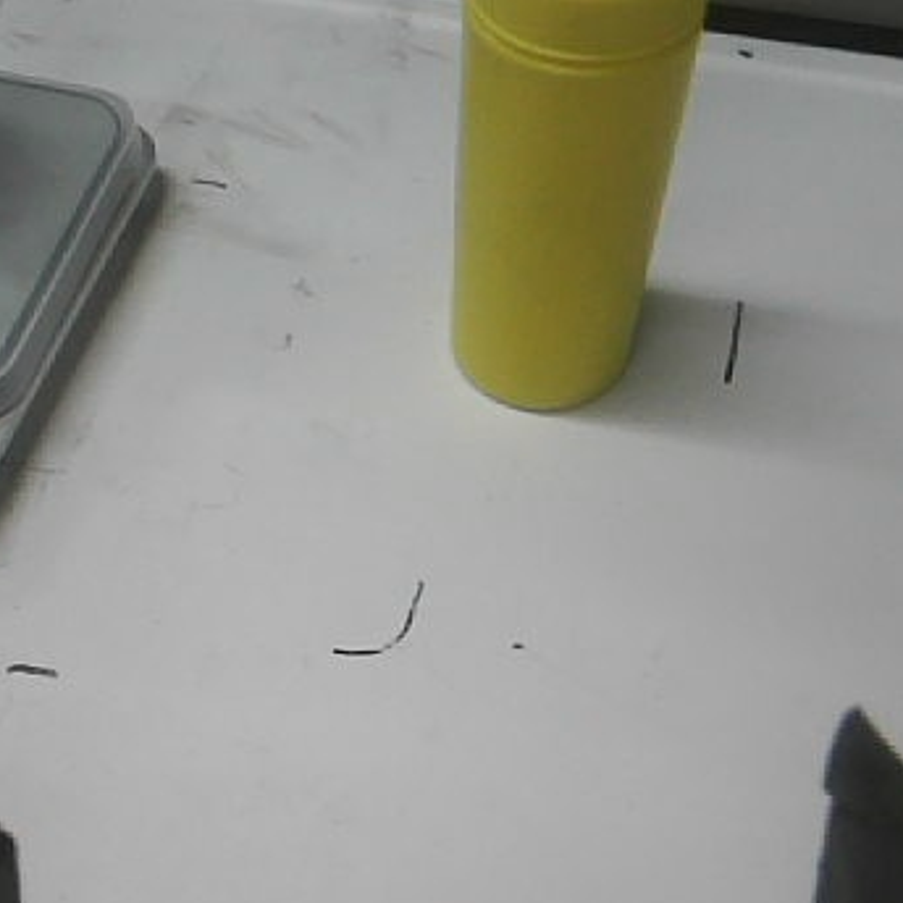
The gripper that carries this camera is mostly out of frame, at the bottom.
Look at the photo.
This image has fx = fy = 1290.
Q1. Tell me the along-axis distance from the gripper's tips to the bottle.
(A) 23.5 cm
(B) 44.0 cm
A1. A

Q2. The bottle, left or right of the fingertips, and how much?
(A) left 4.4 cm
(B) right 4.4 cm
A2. B

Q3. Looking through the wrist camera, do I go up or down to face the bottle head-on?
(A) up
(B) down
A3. A

